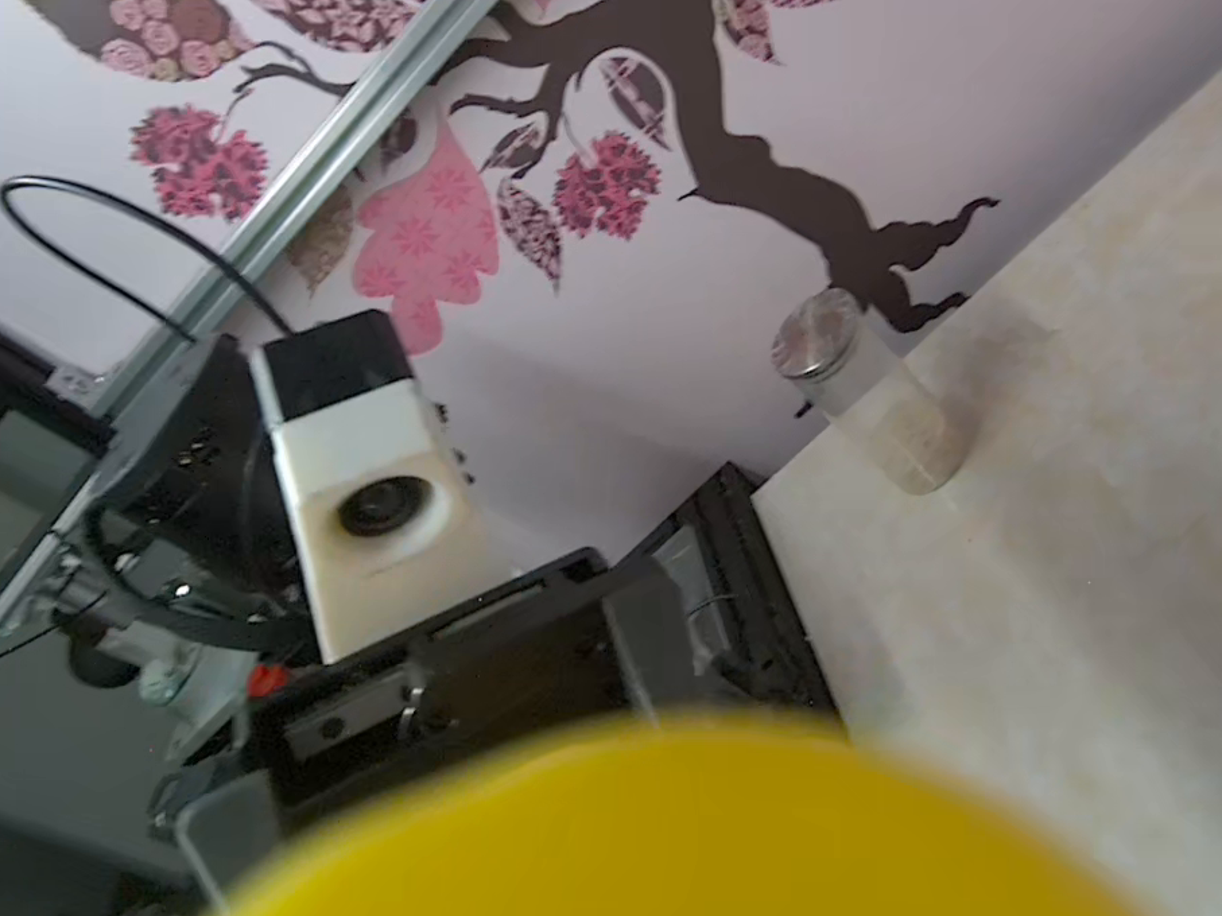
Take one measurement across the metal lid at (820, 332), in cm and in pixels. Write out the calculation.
Physical span ≈ 7.0 cm
Opposite edges: (780, 373), (854, 299)
Span in the image = √((854 - 780)² + (373 - 299)²) = 105 px
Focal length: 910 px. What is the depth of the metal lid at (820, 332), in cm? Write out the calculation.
Distance = focal length · physical span / span in the image = 910 · 7.0 / 105 = 60.7 cm
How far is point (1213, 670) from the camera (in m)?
0.48
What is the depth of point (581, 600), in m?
0.24
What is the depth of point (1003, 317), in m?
0.74
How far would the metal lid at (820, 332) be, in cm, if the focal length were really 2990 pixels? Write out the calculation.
Distance = focal length · physical span / span in the image = 2990 · 7.0 / 105 = 199.3 cm
